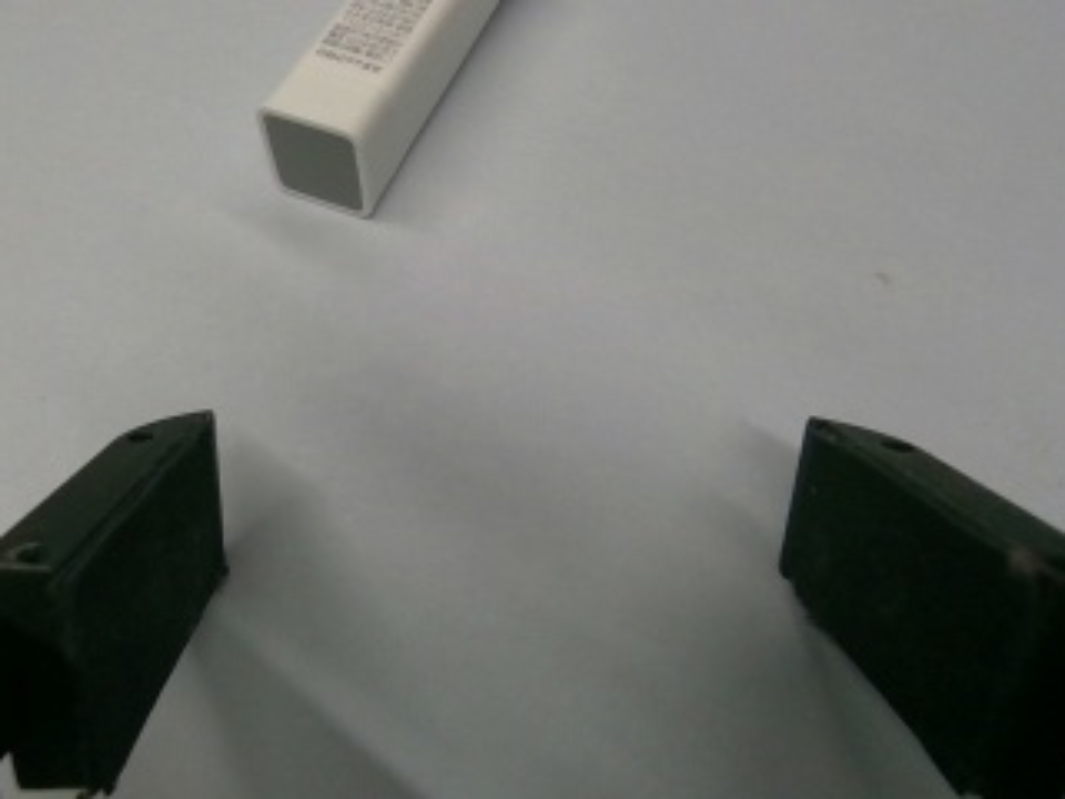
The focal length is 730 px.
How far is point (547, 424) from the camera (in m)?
0.111
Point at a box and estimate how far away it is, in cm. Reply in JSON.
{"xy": [367, 91], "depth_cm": 11.8}
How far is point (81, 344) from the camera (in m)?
0.118
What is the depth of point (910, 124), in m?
0.142
